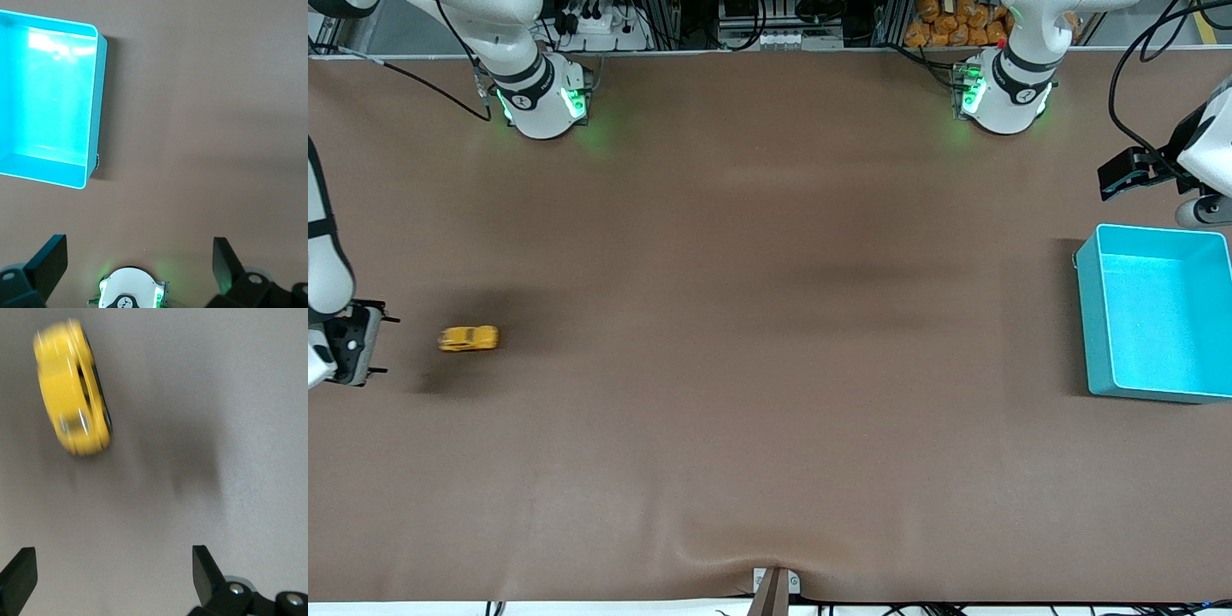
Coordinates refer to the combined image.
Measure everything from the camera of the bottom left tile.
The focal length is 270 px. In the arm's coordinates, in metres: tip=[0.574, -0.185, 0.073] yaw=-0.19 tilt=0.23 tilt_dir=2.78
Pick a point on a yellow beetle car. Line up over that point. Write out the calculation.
Yellow beetle car: at (71, 389)
Spot straight below the gripper: (138, 513)
Gap right in the picture ≈ -0.039 m
Gap up in the picture ≈ 0.104 m
Picture right, in the arm's axes = (cos(yaw), sin(yaw)) = (cos(-0.19), sin(-0.19)) = (0.982, -0.189)
Picture up, in the arm's axes = (-sin(yaw), cos(yaw)) = (0.189, 0.982)
Move = gap right × picture right + gap up × picture up = -0.039 × (0.982, -0.189) + 0.104 × (0.189, 0.982) = (-0.019, 0.109) m
New position = tip + move = (0.574, -0.185) + (-0.019, 0.109) = (0.555, -0.076) m
Length of the move = √((-0.019)² + 0.109²) = 0.111 m
Already lined up (within 0.02 m)? 0.111 ≥ 0.02, so no
